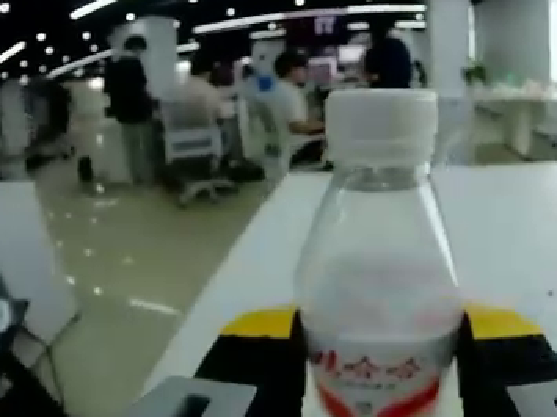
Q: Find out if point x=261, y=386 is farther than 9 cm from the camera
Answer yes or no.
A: no
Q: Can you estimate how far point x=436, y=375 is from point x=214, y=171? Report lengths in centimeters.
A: 300.3 cm
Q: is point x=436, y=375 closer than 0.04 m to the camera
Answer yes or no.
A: no
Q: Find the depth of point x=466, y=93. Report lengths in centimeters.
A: 253.8 cm
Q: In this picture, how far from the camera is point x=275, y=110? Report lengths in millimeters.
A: 2281 mm
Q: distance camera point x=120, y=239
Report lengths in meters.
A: 2.697 m
